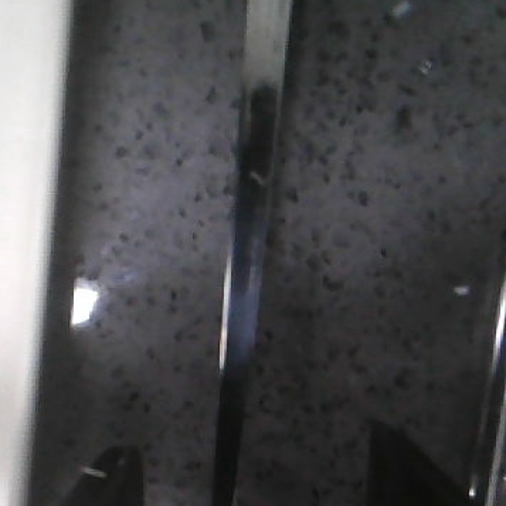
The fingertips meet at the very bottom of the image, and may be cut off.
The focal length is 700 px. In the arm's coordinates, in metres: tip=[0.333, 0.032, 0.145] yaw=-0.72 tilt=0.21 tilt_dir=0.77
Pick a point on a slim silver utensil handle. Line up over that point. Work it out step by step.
Slim silver utensil handle: at (261, 98)
Going straight down, the gripper lands at: (260, 436)
Offset right in the image ≈ 0.002 m
Offset up in the image ≈ 0.068 m
Image right, in the arm's axes = (cos(yaw), sin(yaw)) = (cos(-0.72), sin(-0.72)) = (0.752, -0.659)
Image up, in the arm's axes = (-sin(yaw), cos(yaw)) = (0.659, 0.752)
Move = offset right × image right + offset up × image up = 0.002 × (0.752, -0.659) + 0.068 × (0.659, 0.752) = (0.046, 0.050) m
Target = tip + move = (0.333, 0.032) + (0.046, 0.050) = (0.379, 0.082) m
Distance to move = √(0.046² + 0.050²) = 0.068 m
Lined up before moving (within 0.02 m)? 0.068 ≥ 0.02, so no
